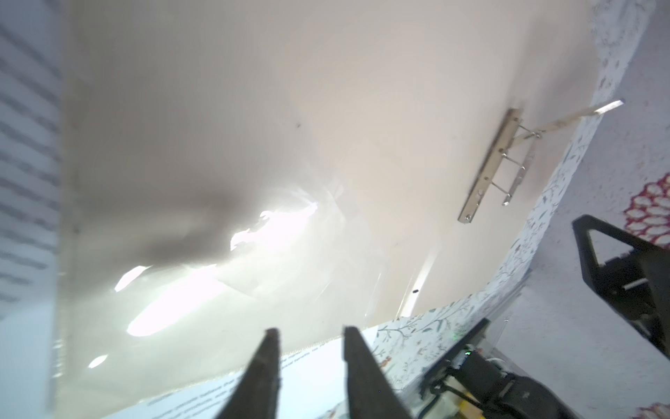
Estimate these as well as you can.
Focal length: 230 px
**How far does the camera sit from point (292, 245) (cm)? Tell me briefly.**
Point (292, 245) lies at roughly 12.4 cm from the camera.

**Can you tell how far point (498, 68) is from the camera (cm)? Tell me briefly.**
Along the camera's viewing axis, point (498, 68) is 16.0 cm out.

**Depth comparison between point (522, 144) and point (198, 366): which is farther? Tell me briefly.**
Measured from the camera, the farther of point (522, 144) and point (198, 366) is point (522, 144).

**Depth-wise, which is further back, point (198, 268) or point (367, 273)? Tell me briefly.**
Measured from the camera, the farther of point (198, 268) and point (367, 273) is point (367, 273).

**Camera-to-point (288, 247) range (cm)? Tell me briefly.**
The distance between the lens and point (288, 247) is 12.4 cm.

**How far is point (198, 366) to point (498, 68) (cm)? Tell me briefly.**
Point (198, 366) and point (498, 68) sit about 25.3 cm from each other.

